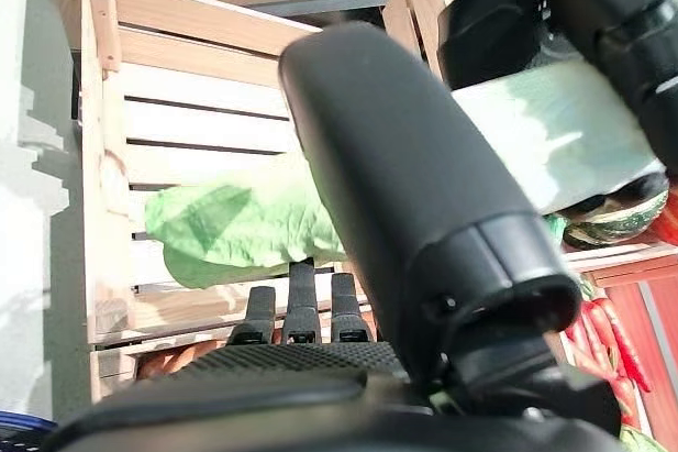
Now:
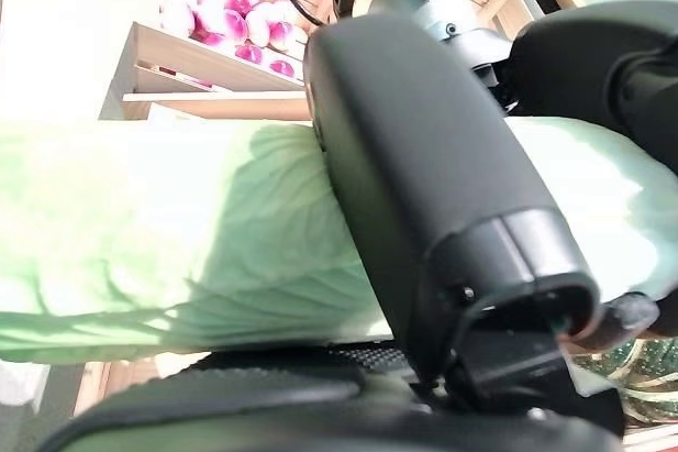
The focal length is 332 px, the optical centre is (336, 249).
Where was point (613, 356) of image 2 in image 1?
hidden
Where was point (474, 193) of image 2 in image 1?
moved
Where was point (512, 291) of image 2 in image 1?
on the gripper
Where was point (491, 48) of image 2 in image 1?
out of view
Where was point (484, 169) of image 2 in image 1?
moved
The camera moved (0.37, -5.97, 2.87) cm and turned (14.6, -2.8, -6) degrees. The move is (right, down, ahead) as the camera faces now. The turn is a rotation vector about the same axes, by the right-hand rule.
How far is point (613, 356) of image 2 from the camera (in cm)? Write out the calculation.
Same point in image 1: hidden, so can't triangulate
Depth ≈ 29.5 cm
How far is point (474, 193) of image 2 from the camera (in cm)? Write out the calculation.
Same point in image 1: it moved, so can't triangulate
Depth ≈ 5.3 cm
